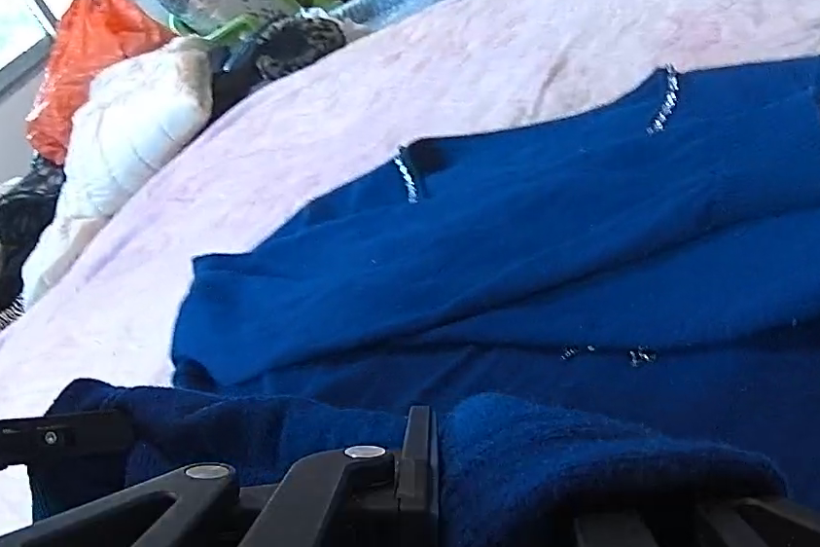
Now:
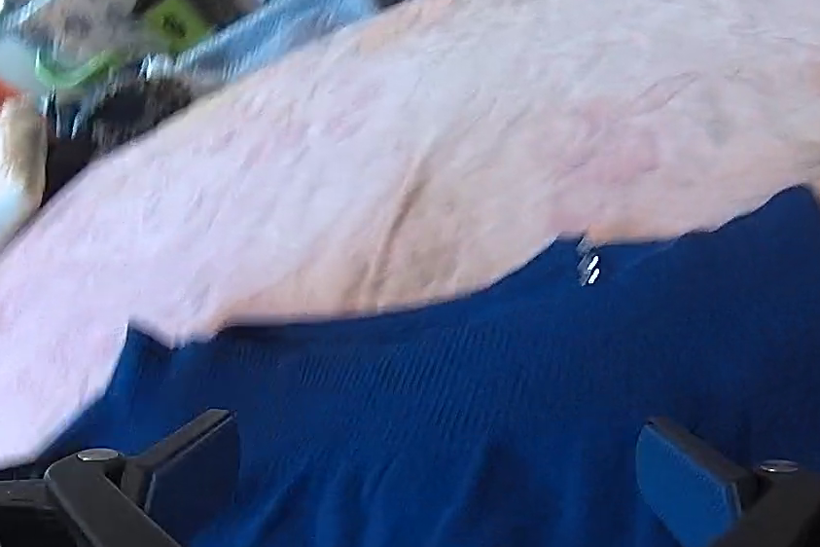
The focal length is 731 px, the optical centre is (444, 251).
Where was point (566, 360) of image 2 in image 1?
[659, 121]
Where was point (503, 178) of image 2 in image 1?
[620, 54]
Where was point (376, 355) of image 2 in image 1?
[538, 141]
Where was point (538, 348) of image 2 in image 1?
[642, 119]
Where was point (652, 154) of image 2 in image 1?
[716, 34]
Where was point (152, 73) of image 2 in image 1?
[311, 16]
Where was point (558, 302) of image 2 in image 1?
[655, 99]
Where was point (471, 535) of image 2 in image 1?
[605, 187]
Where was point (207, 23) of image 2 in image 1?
out of view
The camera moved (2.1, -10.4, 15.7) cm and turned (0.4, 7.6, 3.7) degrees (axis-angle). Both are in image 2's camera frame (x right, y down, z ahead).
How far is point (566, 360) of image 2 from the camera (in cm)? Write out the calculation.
Same point in image 1: (659, 121)
Lens distortion: too large to triangulate
Depth ~ 22.1 cm
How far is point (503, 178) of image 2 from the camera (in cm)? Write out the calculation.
Same point in image 1: (620, 54)
Lens distortion: too large to triangulate
Depth ~ 33.9 cm
